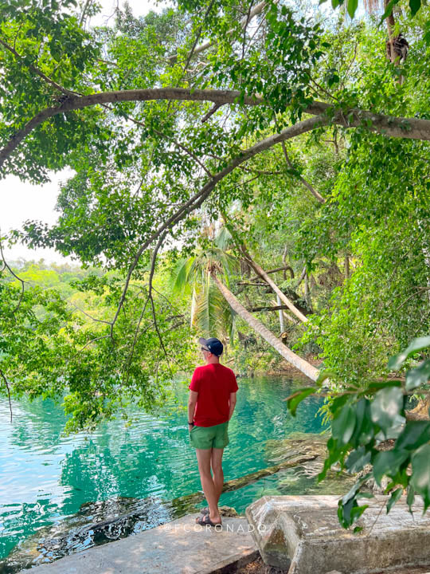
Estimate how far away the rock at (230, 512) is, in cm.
521.9
